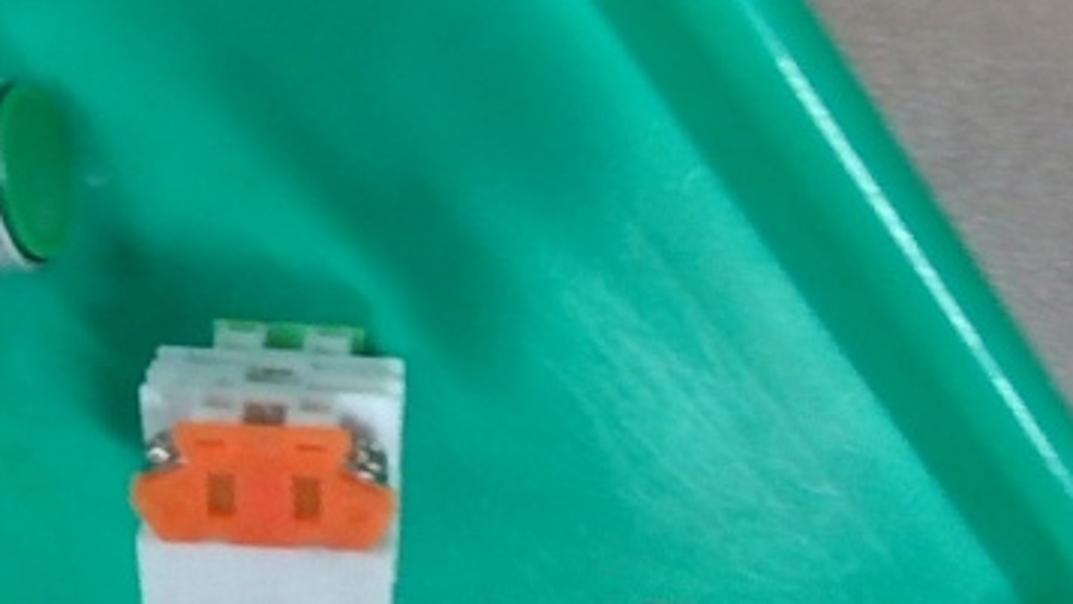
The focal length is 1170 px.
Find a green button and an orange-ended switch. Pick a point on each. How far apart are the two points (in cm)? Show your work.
Green button: at (34, 178), depth ≈ 15.7 cm
Orange-ended switch: at (265, 485), depth ≈ 16.1 cm
Offset across the image ≈ 5.2 cm
Depth offset = 16.1 − 15.7 = 0.4 cm
Distance = √(offset across the image² + depth offset²) = √(5.2² + 0.4²) = 5.2 cm
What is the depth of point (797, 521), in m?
0.195
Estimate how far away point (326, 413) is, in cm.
16.2
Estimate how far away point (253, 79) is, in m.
0.166
